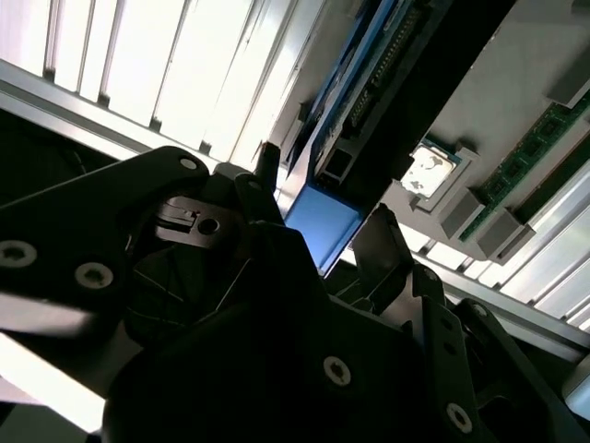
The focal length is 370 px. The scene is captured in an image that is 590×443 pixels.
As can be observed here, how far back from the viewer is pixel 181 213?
10.1 cm

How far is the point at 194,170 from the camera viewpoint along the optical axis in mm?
105

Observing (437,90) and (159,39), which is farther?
(159,39)

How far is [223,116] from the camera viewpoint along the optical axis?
0.264 metres

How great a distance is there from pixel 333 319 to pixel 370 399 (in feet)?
0.053

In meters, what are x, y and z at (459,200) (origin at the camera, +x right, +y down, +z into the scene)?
(0.124, -0.014, 0.273)

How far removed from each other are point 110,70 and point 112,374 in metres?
0.252

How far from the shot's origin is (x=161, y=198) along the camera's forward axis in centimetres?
9.1

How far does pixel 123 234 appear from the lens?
0.247 feet

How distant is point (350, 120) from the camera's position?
106mm

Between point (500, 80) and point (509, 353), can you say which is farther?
point (500, 80)

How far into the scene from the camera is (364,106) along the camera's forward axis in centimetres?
10.4

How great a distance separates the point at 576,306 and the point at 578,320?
1.8 centimetres

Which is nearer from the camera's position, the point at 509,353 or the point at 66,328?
the point at 66,328

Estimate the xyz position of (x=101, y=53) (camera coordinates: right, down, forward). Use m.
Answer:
(-0.132, -0.113, 0.247)

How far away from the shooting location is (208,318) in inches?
2.87

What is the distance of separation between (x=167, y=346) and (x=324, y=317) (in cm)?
3.0

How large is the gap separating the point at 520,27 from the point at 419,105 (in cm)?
17.6

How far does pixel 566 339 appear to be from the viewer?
35.5cm

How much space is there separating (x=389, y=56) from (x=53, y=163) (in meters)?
1.387

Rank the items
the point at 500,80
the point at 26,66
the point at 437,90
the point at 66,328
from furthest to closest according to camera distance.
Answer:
the point at 26,66, the point at 500,80, the point at 437,90, the point at 66,328

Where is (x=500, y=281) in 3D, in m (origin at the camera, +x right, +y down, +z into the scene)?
(0.185, 0.055, 0.324)

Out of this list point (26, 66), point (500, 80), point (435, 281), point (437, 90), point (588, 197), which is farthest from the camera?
point (588, 197)
